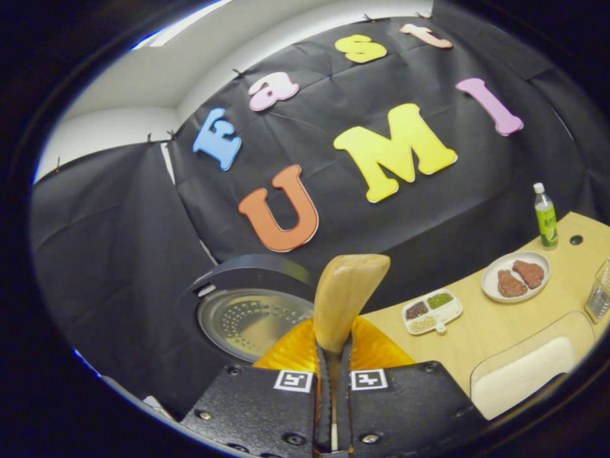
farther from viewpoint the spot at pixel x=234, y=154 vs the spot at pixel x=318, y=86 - the spot at pixel x=234, y=154
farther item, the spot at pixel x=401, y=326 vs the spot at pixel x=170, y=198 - the spot at pixel x=170, y=198
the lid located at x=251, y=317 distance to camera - 7.1 inches
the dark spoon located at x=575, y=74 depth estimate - no dark spoon in view
